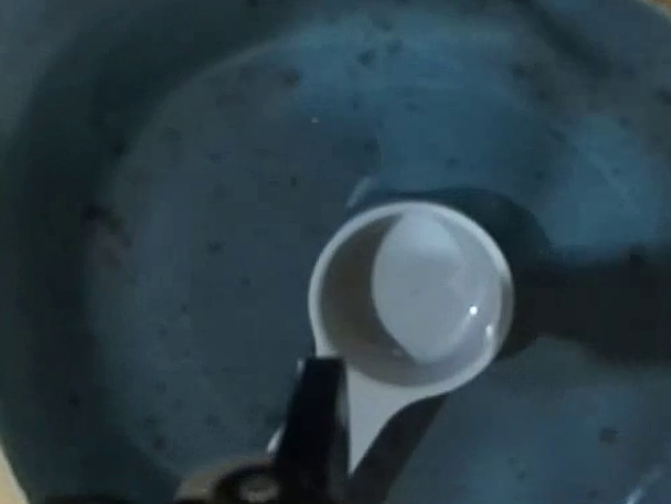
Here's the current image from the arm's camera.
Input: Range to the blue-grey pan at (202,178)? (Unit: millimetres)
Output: 220 millimetres
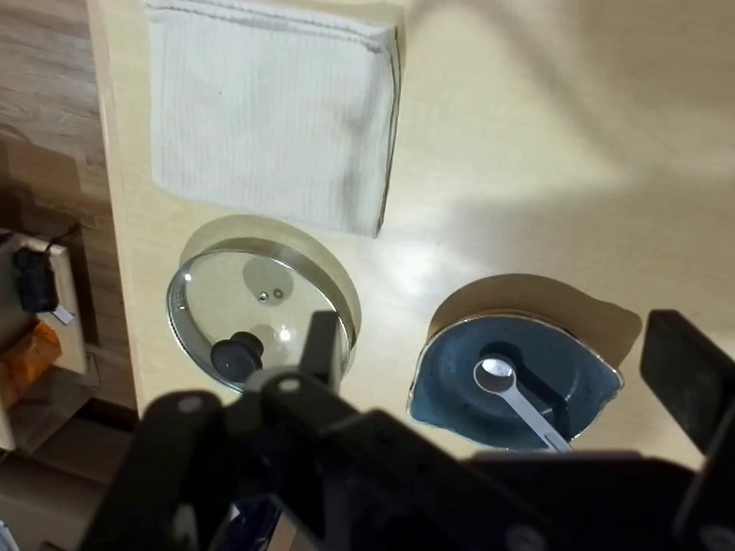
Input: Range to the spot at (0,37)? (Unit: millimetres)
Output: 1496 millimetres
